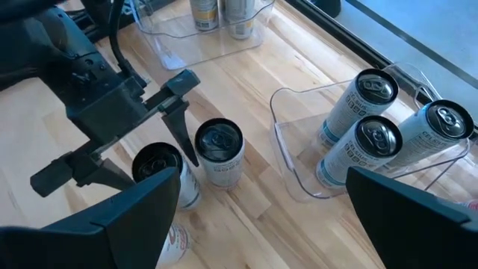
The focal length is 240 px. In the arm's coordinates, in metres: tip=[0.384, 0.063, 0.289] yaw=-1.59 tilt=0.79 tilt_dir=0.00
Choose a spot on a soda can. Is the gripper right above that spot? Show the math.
Soda can: pixel (369, 96)
Going straight down, the gripper lands at: (252, 224)
Offset right in the image ≈ 0.141 m
Offset up in the image ≈ 0.138 m
Image right, in the arm's axes = (cos(yaw), sin(yaw)) = (cos(-1.59), sin(-1.59)) = (-0.019, -1.000)
Image up, in the arm's axes = (-sin(yaw), cos(yaw)) = (1.000, -0.019)
Move = offset right · image right + offset up · image up = 0.141 · (-0.019, -1.000) + 0.138 · (1.000, -0.019) = (0.135, -0.144) m
New position = tip + move = (0.384, 0.063) + (0.135, -0.144) = (0.519, -0.081) m
Length of the move = √(0.135² + (-0.144)²) = 0.197 m
Lined up (within 0.02 m)? 0.197 ≥ 0.02, so no
